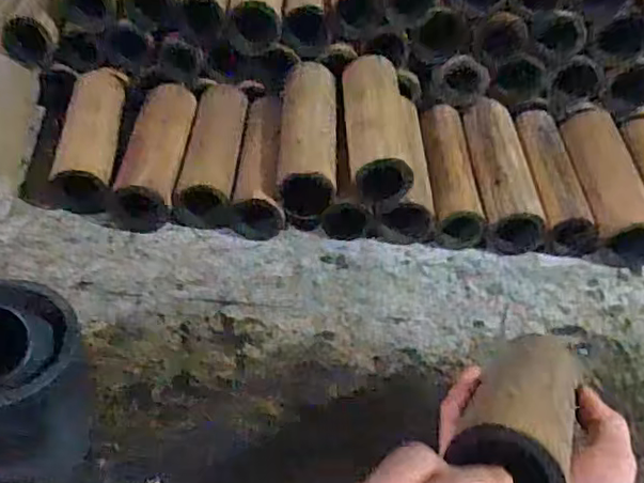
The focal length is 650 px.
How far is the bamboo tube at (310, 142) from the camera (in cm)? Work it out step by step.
Endpoints: (307, 62), (306, 220)
Real size ≈ 15.2 cm
Size in the image = √((307 − 306)² + (220 − 62)²) = 158 px
Depth = focal length × real size / size in the image = 650 × 15.2 / 158 = 62.5 cm
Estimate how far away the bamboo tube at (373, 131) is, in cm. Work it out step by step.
Endpoints: (364, 55), (388, 206)
Real size ≈ 14.6 cm
Size in the image = √((388 − 364)² + (206 − 55)²) = 153 px
Depth = focal length × real size / size in the image = 650 × 14.6 / 153 = 62.0 cm
